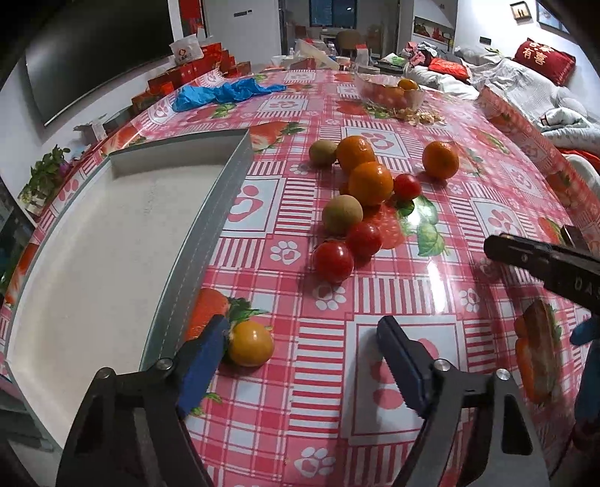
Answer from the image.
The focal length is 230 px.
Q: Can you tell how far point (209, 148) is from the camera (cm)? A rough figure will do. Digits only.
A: 20
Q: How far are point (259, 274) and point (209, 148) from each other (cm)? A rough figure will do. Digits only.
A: 15
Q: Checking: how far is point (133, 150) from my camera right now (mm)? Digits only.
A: 201
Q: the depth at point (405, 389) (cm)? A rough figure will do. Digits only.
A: 7
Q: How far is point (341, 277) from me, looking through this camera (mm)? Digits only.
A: 127
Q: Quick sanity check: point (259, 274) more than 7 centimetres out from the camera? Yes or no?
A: yes
